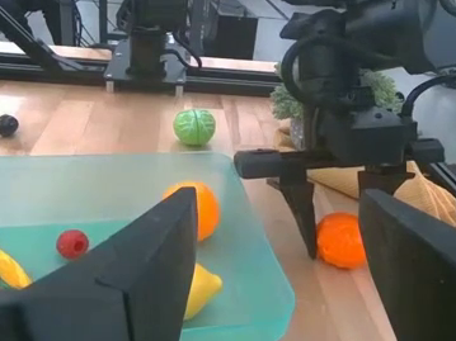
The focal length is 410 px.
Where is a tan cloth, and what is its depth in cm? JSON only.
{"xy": [421, 193], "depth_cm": 42.8}
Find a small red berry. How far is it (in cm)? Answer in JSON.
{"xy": [74, 242], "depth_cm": 33.1}
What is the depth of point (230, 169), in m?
0.37
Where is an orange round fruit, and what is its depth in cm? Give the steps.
Pixel: (339, 242)
Edges: (333, 213), (344, 267)
Span in the image = √((344 − 333)² + (267 − 213)²) = 55 px
Physical span ≈ 4.8 cm
Depth = focal length × physical span ÷ span in the image = 410 × 4.8 ÷ 55 = 35.8 cm
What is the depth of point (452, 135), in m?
2.75
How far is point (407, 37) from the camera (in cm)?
29.0
